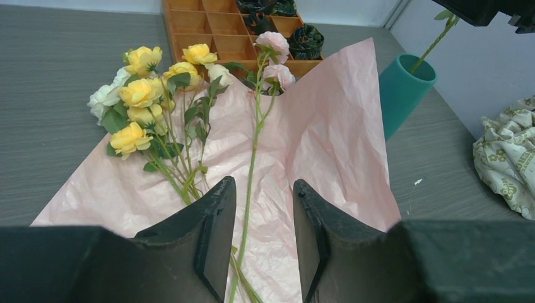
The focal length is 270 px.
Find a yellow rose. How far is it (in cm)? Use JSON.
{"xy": [130, 140], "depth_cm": 39.9}
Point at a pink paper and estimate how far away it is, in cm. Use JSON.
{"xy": [322, 137], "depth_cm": 42.7}
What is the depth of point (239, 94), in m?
0.57
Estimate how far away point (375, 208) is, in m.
0.39
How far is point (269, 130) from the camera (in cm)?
54.5
